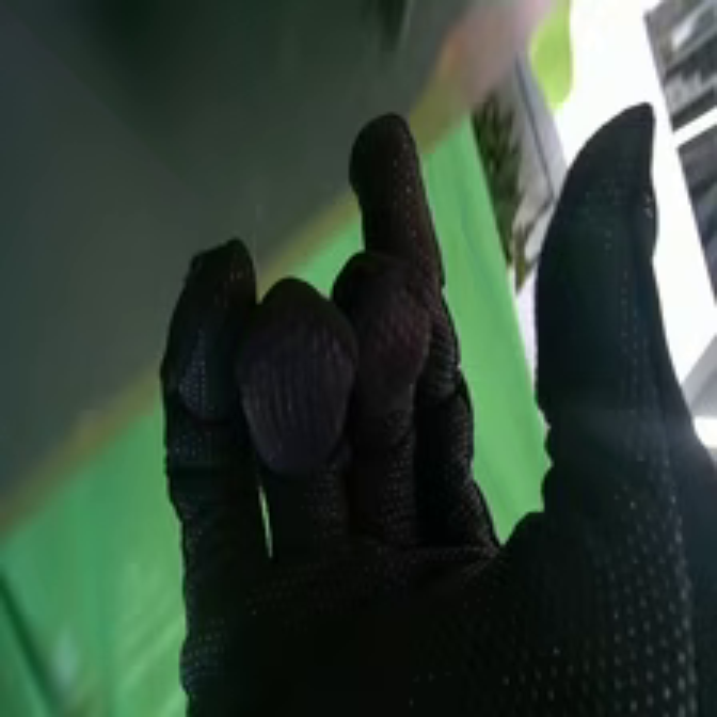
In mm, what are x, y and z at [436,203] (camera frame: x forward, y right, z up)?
(1310, 271, 311)

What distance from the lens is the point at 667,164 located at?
286.7 cm

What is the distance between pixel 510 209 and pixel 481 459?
5.358 feet

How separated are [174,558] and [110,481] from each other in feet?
0.770

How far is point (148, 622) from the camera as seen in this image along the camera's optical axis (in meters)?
1.132

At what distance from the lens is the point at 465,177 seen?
134.9 cm

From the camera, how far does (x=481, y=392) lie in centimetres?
135.3

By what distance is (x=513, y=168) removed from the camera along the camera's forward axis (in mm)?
2650

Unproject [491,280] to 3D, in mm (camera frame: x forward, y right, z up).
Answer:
(1368, 490, 161)

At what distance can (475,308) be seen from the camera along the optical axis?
1.346 meters

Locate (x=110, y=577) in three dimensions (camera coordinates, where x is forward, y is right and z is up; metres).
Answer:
(1.108, -0.778, -0.386)

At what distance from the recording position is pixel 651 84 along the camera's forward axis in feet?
9.441

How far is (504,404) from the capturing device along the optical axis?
1.385 m

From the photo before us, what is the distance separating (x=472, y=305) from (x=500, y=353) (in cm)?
16.3

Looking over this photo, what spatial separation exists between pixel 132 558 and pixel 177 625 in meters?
0.184

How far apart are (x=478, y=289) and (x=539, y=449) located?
0.460 meters

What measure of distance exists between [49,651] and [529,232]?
288.8 centimetres

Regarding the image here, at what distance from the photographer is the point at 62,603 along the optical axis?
1076mm
